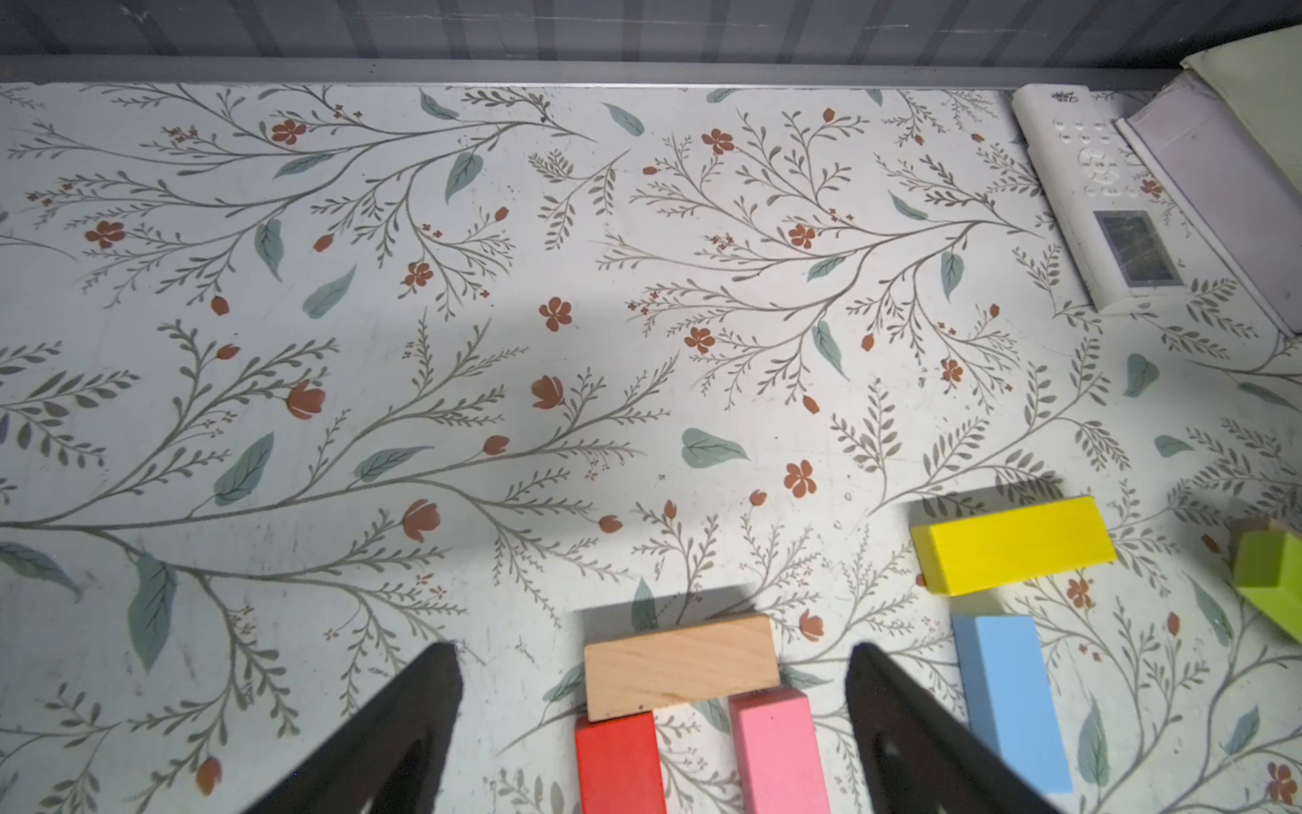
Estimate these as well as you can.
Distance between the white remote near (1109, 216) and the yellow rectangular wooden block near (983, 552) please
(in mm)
That's roughly 221 millimeters.

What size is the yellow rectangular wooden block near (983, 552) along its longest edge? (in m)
Approximately 0.092 meters.

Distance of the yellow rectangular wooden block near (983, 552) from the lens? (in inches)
Roughly 8.1 inches from the viewpoint.

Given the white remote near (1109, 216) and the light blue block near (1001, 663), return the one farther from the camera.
The white remote is farther.

